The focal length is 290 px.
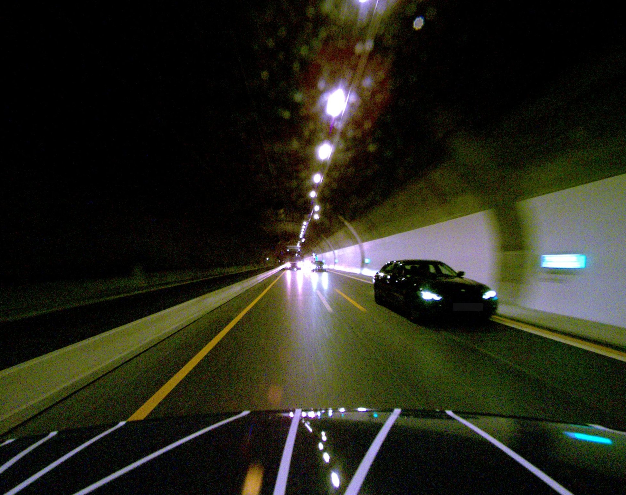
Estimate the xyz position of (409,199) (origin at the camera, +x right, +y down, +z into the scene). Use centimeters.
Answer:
(464, -228, 1460)

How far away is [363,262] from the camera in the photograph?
2924 centimetres

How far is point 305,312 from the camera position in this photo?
913 centimetres

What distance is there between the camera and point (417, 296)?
320 inches

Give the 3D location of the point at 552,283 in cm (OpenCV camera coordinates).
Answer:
(611, 93, 778)

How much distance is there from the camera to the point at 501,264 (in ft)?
31.9

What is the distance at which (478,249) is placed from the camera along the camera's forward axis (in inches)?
433

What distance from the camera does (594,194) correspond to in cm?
659

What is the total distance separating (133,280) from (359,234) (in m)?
19.0

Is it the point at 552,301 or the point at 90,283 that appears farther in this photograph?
the point at 90,283

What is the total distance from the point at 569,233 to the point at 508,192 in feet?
6.63

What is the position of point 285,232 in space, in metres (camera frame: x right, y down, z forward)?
(-6.75, -3.52, 69.63)

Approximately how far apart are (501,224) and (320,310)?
6301 millimetres

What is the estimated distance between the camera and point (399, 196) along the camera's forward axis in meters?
15.2

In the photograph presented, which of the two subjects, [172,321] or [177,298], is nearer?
[172,321]

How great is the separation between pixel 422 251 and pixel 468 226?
454 centimetres

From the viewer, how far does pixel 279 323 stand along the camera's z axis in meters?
7.50

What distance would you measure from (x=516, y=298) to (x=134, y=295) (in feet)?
54.8

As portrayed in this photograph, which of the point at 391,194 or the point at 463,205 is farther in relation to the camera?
the point at 391,194

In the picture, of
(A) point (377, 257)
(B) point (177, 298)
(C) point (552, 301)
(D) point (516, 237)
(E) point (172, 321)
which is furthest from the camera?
(A) point (377, 257)

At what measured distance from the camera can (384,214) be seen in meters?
18.8

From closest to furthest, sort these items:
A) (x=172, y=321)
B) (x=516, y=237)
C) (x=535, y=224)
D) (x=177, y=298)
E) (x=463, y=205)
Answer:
(x=172, y=321), (x=535, y=224), (x=516, y=237), (x=463, y=205), (x=177, y=298)

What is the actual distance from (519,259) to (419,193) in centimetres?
543
